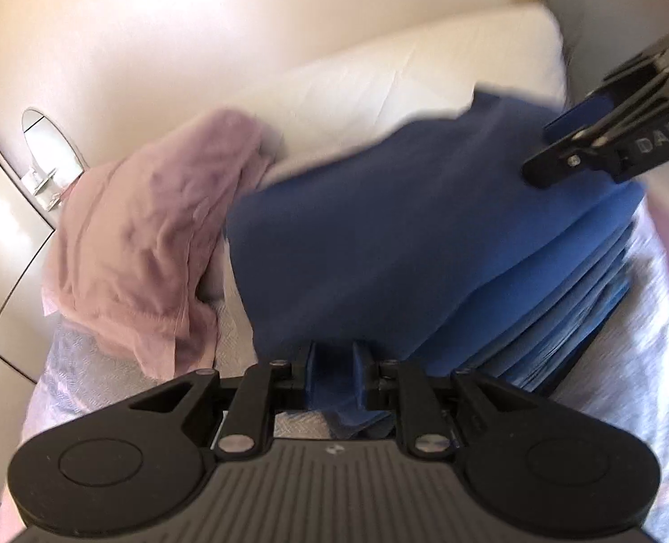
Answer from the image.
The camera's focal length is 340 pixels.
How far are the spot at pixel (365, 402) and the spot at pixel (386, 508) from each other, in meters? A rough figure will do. 0.05
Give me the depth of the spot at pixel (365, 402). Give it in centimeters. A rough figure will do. 10
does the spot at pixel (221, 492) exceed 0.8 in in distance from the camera Yes.
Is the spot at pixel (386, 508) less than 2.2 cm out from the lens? No.
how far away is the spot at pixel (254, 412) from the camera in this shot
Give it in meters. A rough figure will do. 0.07
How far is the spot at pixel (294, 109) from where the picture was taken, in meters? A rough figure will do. 0.60
